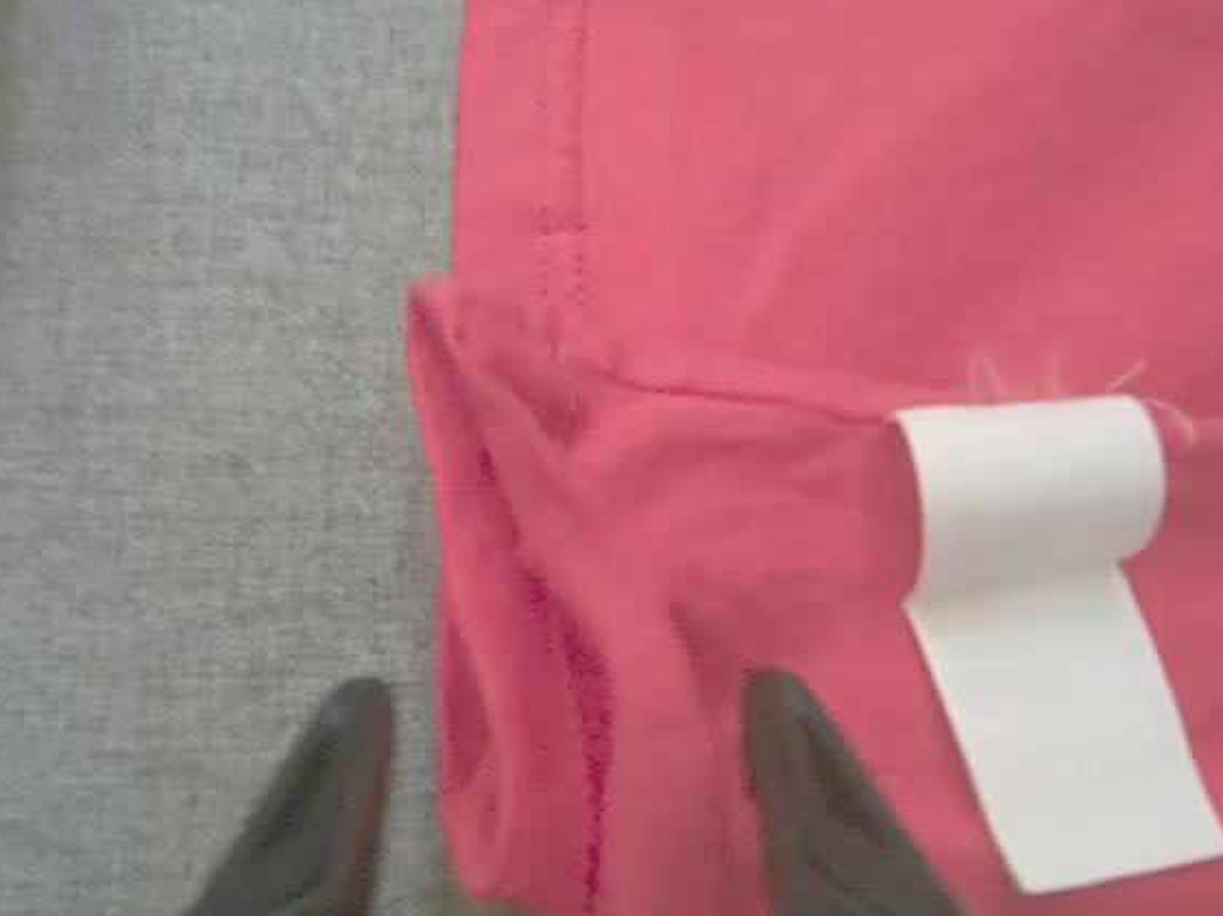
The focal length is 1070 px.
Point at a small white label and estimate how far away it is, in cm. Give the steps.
Pixel: (1034, 472)
Edges: (1012, 405), (1095, 882)
Apparent size = √((1095 − 1012)² + (882 − 405)²) = 484 px
True size ≈ 5.3 cm
Depth = focal length × true size / apparent size = 1070 × 5.3 / 484 = 11.7 cm
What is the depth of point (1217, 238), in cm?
14.6
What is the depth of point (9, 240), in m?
0.13
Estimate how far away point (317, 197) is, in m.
0.14
